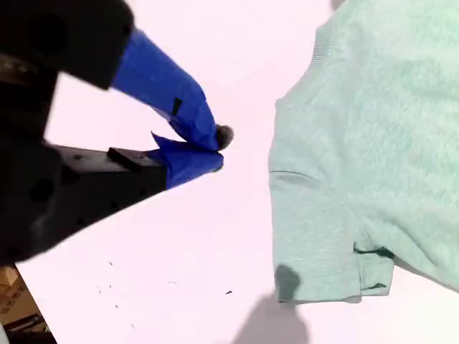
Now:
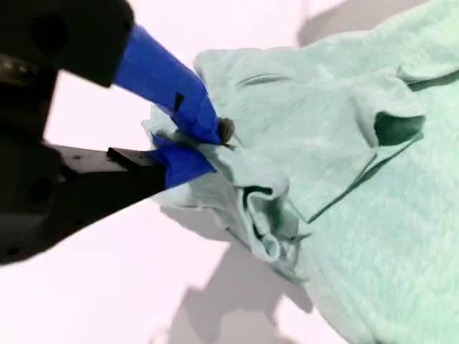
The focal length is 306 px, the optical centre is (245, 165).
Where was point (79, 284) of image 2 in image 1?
[170, 212]
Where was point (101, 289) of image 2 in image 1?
[192, 213]
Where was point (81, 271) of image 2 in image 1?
[170, 202]
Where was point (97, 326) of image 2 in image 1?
[190, 242]
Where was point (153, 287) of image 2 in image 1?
[242, 205]
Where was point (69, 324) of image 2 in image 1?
[161, 244]
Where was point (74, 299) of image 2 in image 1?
[166, 224]
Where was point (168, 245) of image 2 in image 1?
[254, 173]
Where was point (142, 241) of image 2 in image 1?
[228, 173]
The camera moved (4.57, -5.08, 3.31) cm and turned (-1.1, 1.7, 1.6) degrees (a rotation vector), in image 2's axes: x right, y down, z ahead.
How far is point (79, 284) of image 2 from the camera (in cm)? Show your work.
Match in image 1: (170, 212)
Lens distortion: too large to triangulate
Depth by eye ~ 21.6 cm
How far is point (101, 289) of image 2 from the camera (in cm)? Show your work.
Match in image 1: (192, 213)
Lens distortion: too large to triangulate
Depth by eye ~ 20.4 cm
